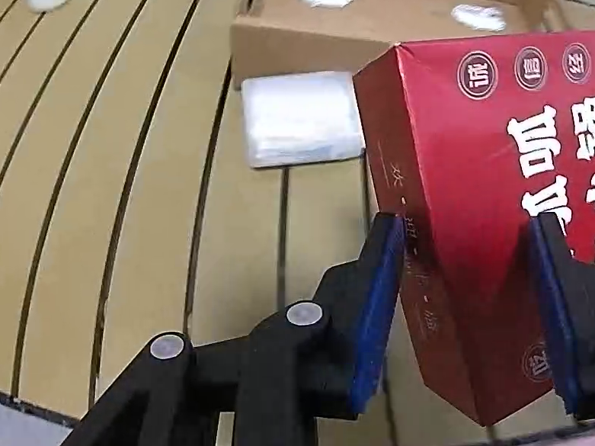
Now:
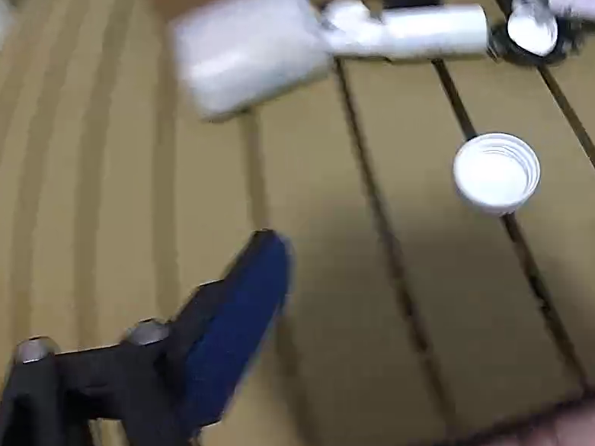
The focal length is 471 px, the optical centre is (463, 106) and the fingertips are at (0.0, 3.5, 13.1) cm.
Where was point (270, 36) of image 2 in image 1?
[321, 118]
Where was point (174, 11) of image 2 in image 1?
[250, 72]
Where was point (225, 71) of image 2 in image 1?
[279, 136]
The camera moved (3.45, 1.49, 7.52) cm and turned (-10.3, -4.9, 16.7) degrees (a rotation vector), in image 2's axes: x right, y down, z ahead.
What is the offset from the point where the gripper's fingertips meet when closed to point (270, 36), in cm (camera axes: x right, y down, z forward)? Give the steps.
Same point in image 1: (321, 118)
Lens distortion: too large to triangulate
Depth ≈ 23.6 cm
Right of the camera ≈ -10.4 cm
Down from the camera ≈ -3.8 cm
From the fingertips = (right, down, depth) − fingertips = (-10.4, -3.8, 23.6) − (0.0, 3.5, 13.1) = (-10.4, -7.3, 10.5) cm
Between the fingers? no
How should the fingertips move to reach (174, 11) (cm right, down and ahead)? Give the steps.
Same point in image 1: (250, 72)
Lens distortion: too large to triangulate
Depth ≈ 25.5 cm
Right of the camera ≈ -18.5 cm
Down from the camera ≈ -6.1 cm
From the fingertips = (right, down, depth) − fingertips = (-18.5, -6.1, 25.5) − (0.0, 3.5, 13.1) = (-18.5, -9.6, 12.4) cm
Between the fingers? no
